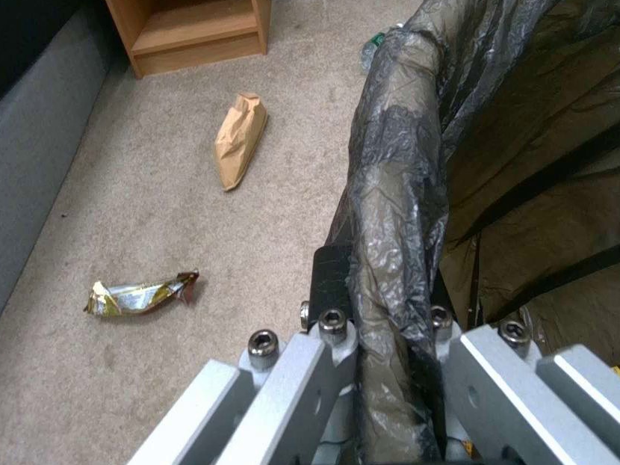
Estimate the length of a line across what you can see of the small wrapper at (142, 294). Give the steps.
Actual size ≈ 16.3 cm
Opposite edges: (88, 301), (192, 289)
Size in pixels = √((192 − 88)² + (301 − 289)²) = 105 px
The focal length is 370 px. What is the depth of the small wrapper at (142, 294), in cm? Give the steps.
Depth = focal length × actual size ÷ size in pixels = 370 × 16.3 ÷ 105 = 57.4 cm
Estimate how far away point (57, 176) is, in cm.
79.4
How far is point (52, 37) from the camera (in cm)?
81.4
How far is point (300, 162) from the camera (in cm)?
77.4
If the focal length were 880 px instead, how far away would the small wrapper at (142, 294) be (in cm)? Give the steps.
Depth = focal length × actual size ÷ size in pixels = 880 × 16.3 ÷ 105 = 136.6 cm
